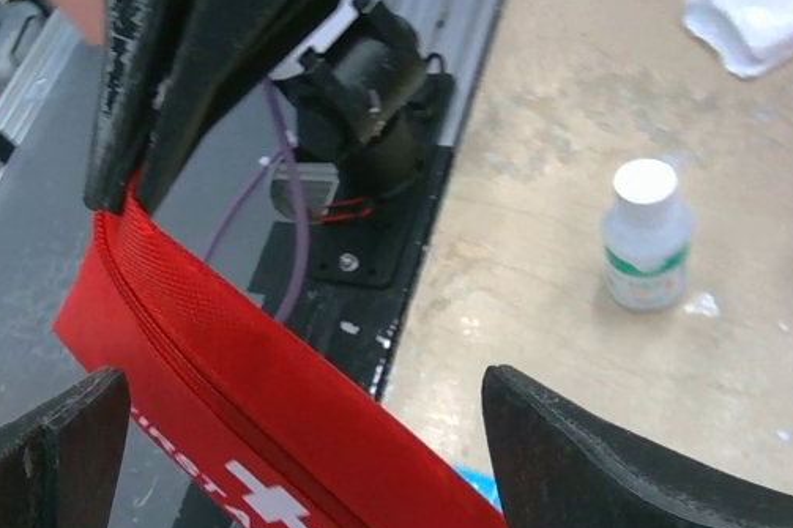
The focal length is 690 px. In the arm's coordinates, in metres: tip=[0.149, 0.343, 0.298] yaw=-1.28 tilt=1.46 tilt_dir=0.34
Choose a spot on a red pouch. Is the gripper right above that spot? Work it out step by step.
Red pouch: at (357, 508)
Going straight down, the gripper lands at: (310, 382)
Gap right in the image ≈ 0.001 m
Gap up in the image ≈ -0.021 m
Image right, in the arm's axes = (cos(yaw), sin(yaw)) = (cos(-1.28), sin(-1.28)) = (0.287, -0.958)
Image up, in the arm's axes = (-sin(yaw), cos(yaw)) = (0.958, 0.287)
Move = gap right × image right + gap up × image up = 0.001 × (0.287, -0.958) + (-0.021) × (0.958, 0.287) = (-0.020, -0.007) m
New position = tip + move = (0.149, 0.343) + (-0.020, -0.007) = (0.129, 0.336) m
Length of the move = √((-0.020)² + (-0.007)²) = 0.021 m
Lined up (within 0.02 m)? 0.021 ≥ 0.02, so no
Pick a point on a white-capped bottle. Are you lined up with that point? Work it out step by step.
White-capped bottle: at (650, 218)
Going straight down, the gripper lands at: (310, 382)
Gap right in the image ≈ 0.108 m
Gap up in the image ≈ 0.156 m
Image right, in the arm's axes = (cos(yaw), sin(yaw)) = (cos(-1.28), sin(-1.28)) = (0.287, -0.958)
Image up, in the arm's axes = (-sin(yaw), cos(yaw)) = (0.958, 0.287)
Move = gap right × image right + gap up × image up = 0.108 × (0.287, -0.958) + 0.156 × (0.958, 0.287) = (0.180, -0.059) m
New position = tip + move = (0.149, 0.343) + (0.180, -0.059) = (0.329, 0.284) m
Length of the move = √(0.180² + (-0.059)²) = 0.189 m
Lined up (within 0.02 m)? 0.189 ≥ 0.02, so no
